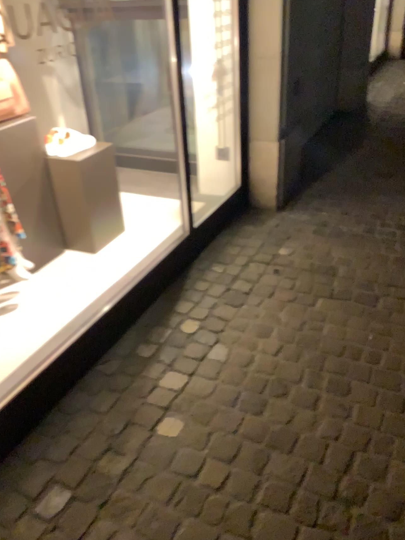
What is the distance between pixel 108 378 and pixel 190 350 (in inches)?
13.5

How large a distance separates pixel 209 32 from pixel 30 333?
6.05 feet

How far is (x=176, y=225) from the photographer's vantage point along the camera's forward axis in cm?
254

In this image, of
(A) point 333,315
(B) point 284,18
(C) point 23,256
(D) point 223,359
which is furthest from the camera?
(B) point 284,18

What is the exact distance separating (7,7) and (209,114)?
1.51 m

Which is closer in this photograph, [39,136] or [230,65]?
[39,136]

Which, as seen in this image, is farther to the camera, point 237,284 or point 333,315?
point 237,284

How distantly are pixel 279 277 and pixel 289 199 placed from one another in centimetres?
96

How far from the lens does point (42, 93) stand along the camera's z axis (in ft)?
11.2

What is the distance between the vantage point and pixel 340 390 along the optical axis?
5.93 ft

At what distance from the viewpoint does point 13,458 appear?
158 cm

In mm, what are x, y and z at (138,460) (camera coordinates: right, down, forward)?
(-198, 593, 1569)

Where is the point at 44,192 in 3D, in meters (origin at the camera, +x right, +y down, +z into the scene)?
(-0.78, -0.38, 2.49)

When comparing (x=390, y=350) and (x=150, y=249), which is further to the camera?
(x=150, y=249)

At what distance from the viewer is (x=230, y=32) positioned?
8.89 feet

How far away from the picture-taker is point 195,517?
4.61 feet

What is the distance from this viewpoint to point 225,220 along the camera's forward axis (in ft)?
9.90

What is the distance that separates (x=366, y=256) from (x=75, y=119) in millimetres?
2245

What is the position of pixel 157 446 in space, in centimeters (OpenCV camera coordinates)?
(-14, 57, 161)

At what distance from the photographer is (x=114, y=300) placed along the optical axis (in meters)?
2.07

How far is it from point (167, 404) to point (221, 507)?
0.44m

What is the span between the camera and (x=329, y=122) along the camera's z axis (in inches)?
192

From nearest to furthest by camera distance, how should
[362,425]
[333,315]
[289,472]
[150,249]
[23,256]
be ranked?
[289,472]
[362,425]
[333,315]
[23,256]
[150,249]
